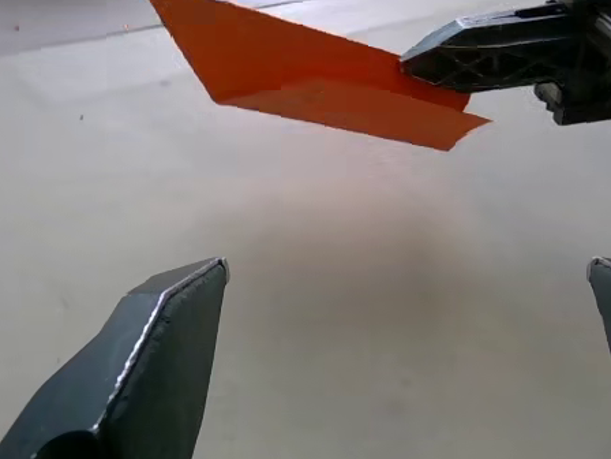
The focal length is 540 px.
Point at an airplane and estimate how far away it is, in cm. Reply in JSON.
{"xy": [300, 67], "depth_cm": 19.9}
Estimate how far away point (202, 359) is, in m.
0.088
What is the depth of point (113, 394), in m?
0.061
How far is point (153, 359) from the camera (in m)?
0.068
